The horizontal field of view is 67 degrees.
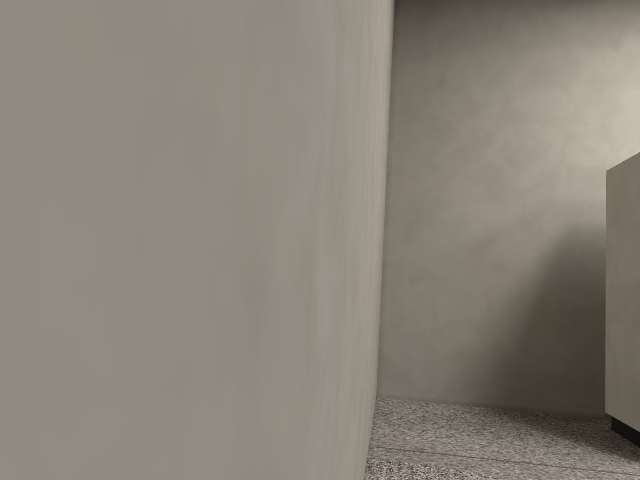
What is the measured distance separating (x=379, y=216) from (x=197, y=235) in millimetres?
3758

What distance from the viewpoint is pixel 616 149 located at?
5.550 meters

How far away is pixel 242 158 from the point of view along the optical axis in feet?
1.395

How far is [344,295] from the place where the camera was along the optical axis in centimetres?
138.5

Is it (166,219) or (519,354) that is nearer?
(166,219)

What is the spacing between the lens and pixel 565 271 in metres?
5.498

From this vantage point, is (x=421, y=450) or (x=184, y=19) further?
(x=421, y=450)

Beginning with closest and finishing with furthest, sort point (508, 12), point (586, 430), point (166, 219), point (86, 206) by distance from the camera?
point (86, 206)
point (166, 219)
point (586, 430)
point (508, 12)

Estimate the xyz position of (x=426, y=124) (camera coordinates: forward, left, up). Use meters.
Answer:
(5.899, -1.288, 1.396)

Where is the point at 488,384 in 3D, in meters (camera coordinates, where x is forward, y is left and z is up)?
(5.496, -1.898, -1.628)

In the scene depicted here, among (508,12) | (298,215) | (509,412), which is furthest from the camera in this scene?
(508,12)

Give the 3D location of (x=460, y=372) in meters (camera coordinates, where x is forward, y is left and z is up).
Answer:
(5.553, -1.599, -1.508)

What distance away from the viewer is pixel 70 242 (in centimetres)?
20.5

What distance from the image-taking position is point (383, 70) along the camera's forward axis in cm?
350.7

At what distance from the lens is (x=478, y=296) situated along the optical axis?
18.399ft

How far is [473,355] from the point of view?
18.211 ft

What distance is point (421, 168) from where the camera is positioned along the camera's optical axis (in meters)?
5.854

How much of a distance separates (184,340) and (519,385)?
19.147ft

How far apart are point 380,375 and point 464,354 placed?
38.93 inches

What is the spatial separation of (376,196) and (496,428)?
2.814m

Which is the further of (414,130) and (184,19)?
(414,130)

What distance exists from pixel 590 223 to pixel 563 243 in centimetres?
37.2

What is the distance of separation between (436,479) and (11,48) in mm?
3649
